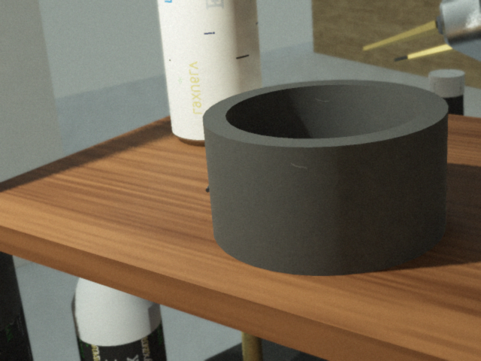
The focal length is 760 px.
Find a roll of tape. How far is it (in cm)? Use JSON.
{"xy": [328, 180], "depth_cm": 25.7}
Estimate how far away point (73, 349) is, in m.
2.211
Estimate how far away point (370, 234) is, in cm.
26.5
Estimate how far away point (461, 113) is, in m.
0.651
